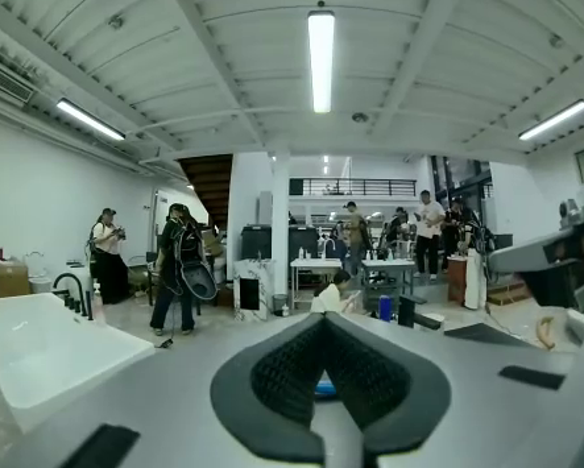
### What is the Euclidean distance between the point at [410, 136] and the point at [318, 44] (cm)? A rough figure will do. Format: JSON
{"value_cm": 252}

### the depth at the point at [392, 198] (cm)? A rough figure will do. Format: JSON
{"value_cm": 464}

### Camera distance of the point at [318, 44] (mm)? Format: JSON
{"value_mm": 1091}

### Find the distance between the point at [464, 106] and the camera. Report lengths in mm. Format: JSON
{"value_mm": 1735}

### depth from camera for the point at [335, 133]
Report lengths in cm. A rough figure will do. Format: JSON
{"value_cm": 299}

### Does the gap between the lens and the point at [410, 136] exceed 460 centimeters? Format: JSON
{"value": false}

